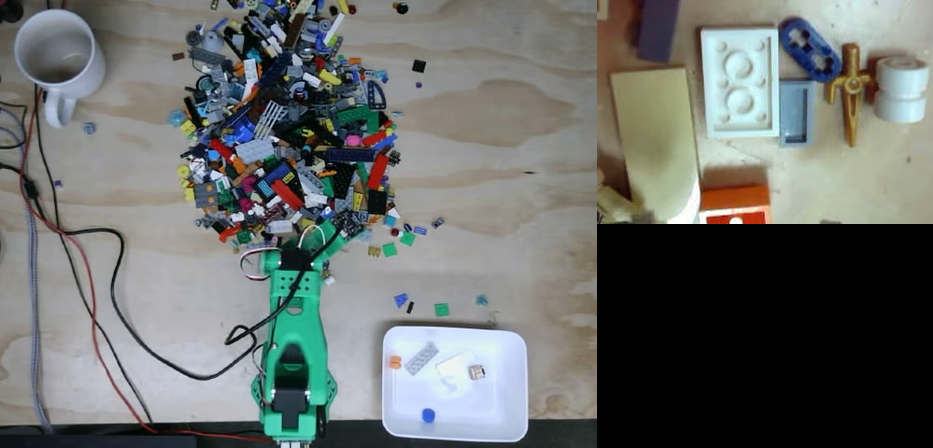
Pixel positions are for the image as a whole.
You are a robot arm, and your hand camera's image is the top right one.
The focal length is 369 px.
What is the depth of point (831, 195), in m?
0.177
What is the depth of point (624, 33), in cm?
14.4
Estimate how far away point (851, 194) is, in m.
0.178
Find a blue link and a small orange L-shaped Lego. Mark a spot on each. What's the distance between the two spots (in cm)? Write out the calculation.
Blue link: at (811, 50), depth ≈ 15.2 cm
Small orange L-shaped Lego: at (731, 222), depth ≈ 16.5 cm
Offset across the image ≈ 8.1 cm
Depth offset = 16.5 - 15.2 = 1.3 cm
Distance = sqrt(offset across the image^2 + depth offset^2) = sqrt(8.1^2 + 1.3^2) = 8.2 cm
